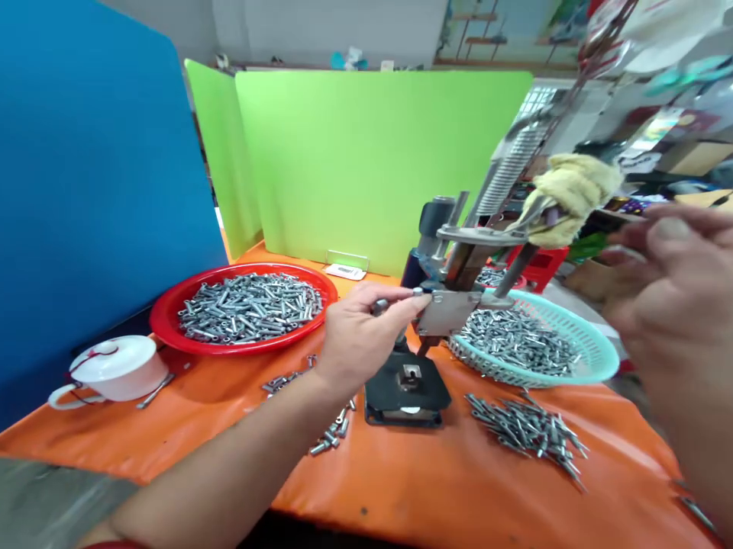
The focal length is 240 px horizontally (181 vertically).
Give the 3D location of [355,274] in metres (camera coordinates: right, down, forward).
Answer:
(-0.036, -0.001, 0.758)

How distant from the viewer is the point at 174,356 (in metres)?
0.426

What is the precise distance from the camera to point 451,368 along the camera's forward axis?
47.6cm

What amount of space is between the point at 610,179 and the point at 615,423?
52.2cm

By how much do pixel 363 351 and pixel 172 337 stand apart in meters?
0.365

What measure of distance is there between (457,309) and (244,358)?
0.400 metres

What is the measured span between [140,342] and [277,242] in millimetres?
555

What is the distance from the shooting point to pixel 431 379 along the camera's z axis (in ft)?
1.349

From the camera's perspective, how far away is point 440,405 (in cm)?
38.1

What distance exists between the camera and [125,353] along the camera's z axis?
1.031 ft

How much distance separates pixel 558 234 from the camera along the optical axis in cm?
22.1

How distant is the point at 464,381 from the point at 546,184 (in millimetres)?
436

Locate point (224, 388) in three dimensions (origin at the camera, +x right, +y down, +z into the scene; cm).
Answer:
(-23.5, 25.1, 37.7)

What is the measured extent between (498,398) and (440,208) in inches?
16.87

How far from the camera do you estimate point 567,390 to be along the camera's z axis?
1.491 feet

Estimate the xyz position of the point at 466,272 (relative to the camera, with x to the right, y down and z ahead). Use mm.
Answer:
(93, -2, 232)

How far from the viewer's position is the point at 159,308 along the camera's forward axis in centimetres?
40.1

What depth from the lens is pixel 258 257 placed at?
810 millimetres
